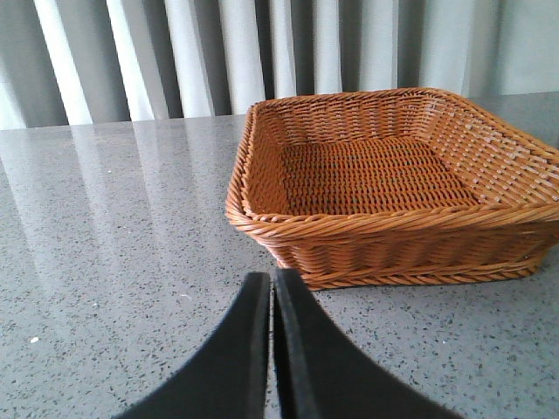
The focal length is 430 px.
Input: Compute the norm of the vector from point (217, 98) to the brown basket located at (288, 229). (Unit: cm)
Output: 57.7 cm
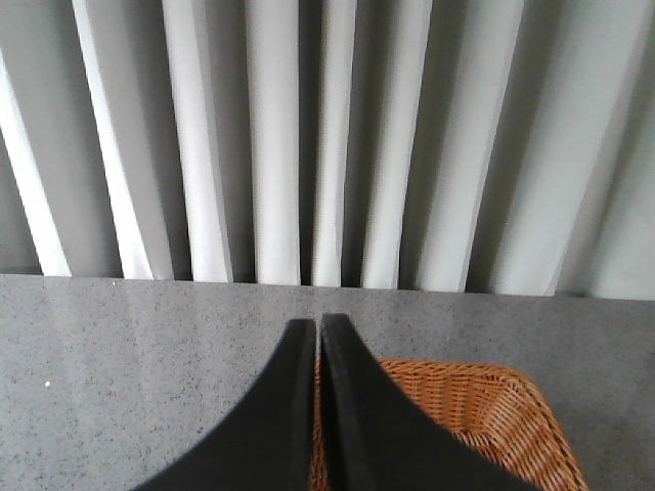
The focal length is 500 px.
Input: Compute the norm of the vector from point (18, 188) to the brown basket located at (491, 404). (Unit: cm)
Output: 64.3 cm
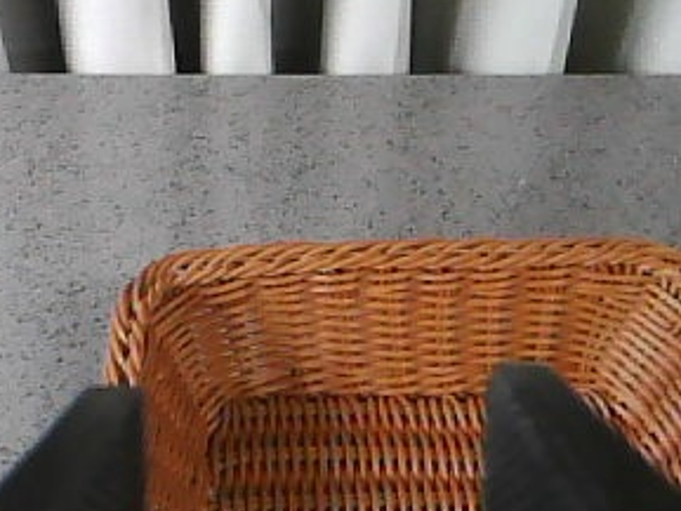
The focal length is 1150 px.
Input: Compute the norm of the vector from the brown wicker basket located at (389, 290) to point (182, 156). (Unit: cm)
Output: 18.6 cm
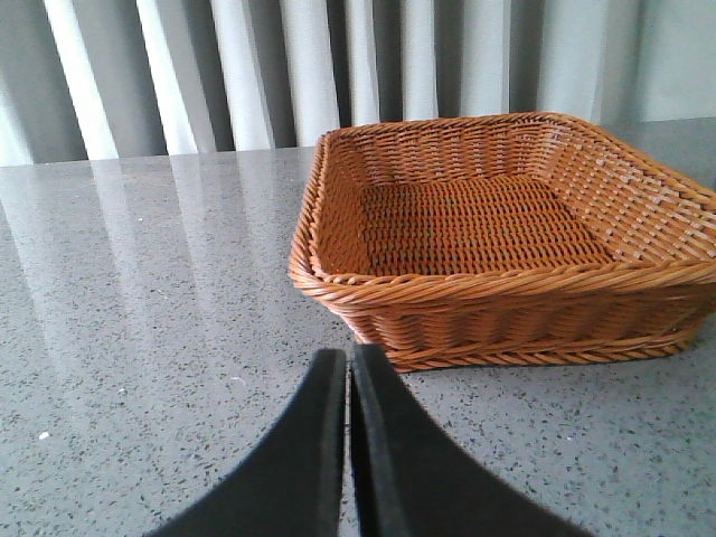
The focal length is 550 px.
Input: Compute the norm of the vector from the brown wicker basket located at (503, 303) to point (538, 213). (Unit: cm)
Output: 22.6 cm
